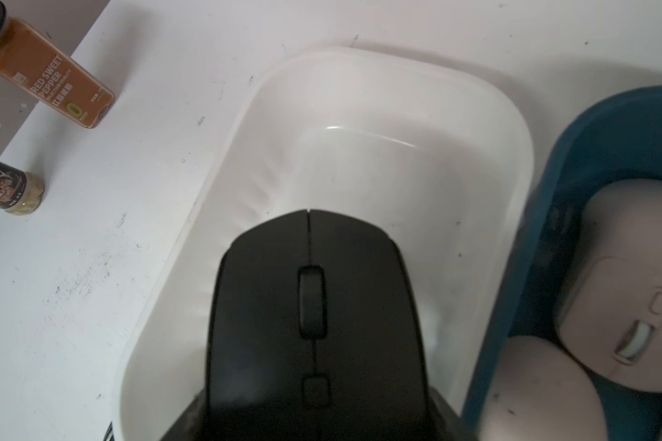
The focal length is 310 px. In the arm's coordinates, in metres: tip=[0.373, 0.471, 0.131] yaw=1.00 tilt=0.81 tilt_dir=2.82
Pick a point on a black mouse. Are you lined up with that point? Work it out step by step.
Black mouse: pixel (317, 428)
Spot straight below the gripper: (320, 402)
Gap right in the picture ≈ 0.005 m
Gap up in the picture ≈ -0.002 m
Picture right, in the arm's axes = (cos(yaw), sin(yaw)) = (cos(1.00), sin(1.00)) = (0.540, 0.841)
Picture up, in the arm's axes = (-sin(yaw), cos(yaw)) = (-0.841, 0.540)
Move = gap right · picture right + gap up · picture up = 0.005 · (0.540, 0.841) + (-0.002) · (-0.841, 0.540) = (0.004, 0.003) m
Target = tip + move = (0.373, 0.471) + (0.004, 0.003) = (0.377, 0.474) m
Distance to move = √(0.004² + 0.003²) = 0.005 m
Lined up (within 0.02 m)? 0.005 < 0.02, so yes
